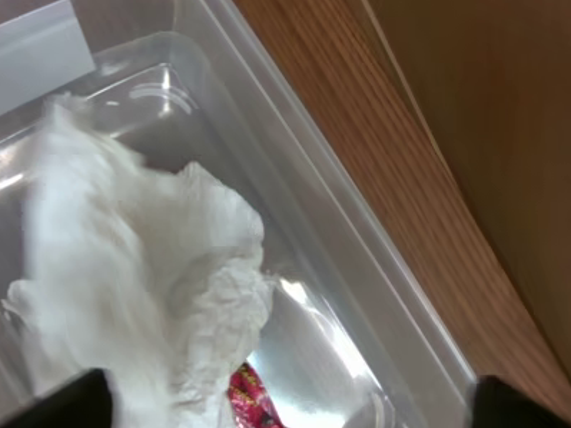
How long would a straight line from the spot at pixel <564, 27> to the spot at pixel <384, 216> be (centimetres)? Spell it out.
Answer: Fifteen centimetres.
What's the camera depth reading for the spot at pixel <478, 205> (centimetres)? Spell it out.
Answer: Thirty-five centimetres.
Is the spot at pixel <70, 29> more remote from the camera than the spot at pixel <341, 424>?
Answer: No.
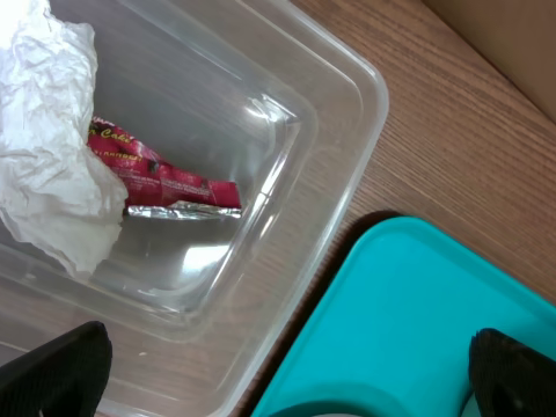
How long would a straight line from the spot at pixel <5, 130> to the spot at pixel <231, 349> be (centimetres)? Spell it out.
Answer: Twenty centimetres.
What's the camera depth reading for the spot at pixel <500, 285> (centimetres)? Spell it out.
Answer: Thirty-two centimetres.
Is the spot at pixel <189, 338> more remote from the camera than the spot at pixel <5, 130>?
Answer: Yes.
